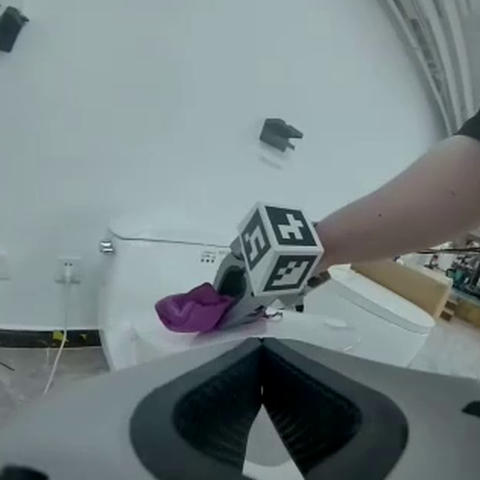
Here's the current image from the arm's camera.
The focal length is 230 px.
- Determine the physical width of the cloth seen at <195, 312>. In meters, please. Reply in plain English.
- Just about 0.061 metres.
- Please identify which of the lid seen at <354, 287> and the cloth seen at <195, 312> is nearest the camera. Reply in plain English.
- Looks like the cloth.
